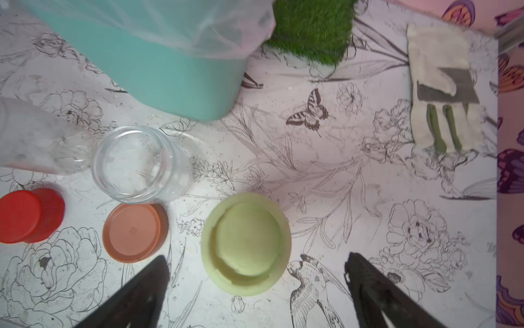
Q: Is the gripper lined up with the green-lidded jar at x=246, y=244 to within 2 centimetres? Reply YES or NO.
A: NO
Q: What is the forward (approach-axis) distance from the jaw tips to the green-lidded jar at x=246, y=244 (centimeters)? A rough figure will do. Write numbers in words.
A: Five centimetres
